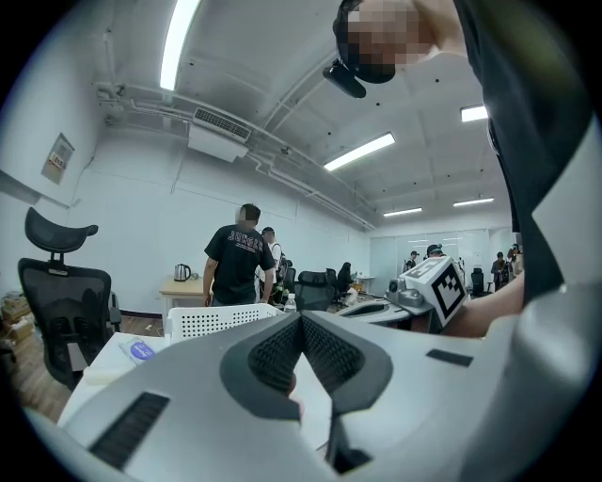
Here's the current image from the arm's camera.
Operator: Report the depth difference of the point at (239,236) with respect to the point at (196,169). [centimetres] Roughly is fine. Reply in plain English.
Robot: My estimate is -107 centimeters.
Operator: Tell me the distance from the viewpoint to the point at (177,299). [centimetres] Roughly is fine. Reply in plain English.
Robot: It's 185 centimeters away.
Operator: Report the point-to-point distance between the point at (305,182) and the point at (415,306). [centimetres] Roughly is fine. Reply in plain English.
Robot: Straight line: 364 centimeters.
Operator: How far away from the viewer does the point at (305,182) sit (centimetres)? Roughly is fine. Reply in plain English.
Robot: I'd say 342 centimeters.
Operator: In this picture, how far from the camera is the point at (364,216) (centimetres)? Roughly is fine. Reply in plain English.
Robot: Its depth is about 537 centimeters.
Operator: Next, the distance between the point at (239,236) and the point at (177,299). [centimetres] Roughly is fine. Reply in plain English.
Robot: Just about 205 centimeters.
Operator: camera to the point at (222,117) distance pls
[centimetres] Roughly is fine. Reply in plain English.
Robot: Its depth is about 152 centimeters.
